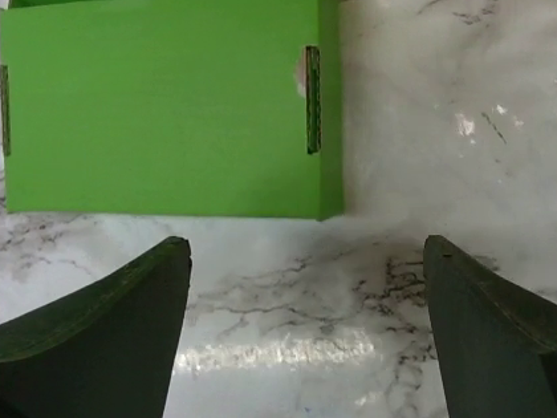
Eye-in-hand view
how far away is the box at (170, 86) from the camera in this shot
Answer in a sentence. The camera is separated from the box at (170, 86) by 18.3 cm.
Looking at this photo, what's the depth of the surface at (131, 327)? Answer in a sentence. The surface at (131, 327) appears at a camera distance of 11.2 cm.
Find the depth of the surface at (249, 89). Answer in a sentence. From the viewpoint of this photo, the surface at (249, 89) is 17.4 cm away.
Estimate, in the real 3D scene, the distance from the surface at (131, 327) to the box at (170, 86). Answer in a sentence. The real-world distance between the surface at (131, 327) and the box at (170, 86) is approximately 9.8 cm.
Need the farther of the surface at (398, 271) and the surface at (533, 373) from the camera. Answer in a sentence. Of the surface at (398, 271) and the surface at (533, 373), the camera is farther from the surface at (398, 271).
Between the surface at (269, 324) and the surface at (301, 33), which is nearer the lens? Answer in a sentence. Comparing how far the surface at (301, 33) and the surface at (269, 324) are from the camera, the nearer is the surface at (301, 33).
the camera and the surface at (490, 138) less than 40 cm apart? (Y/N) Y
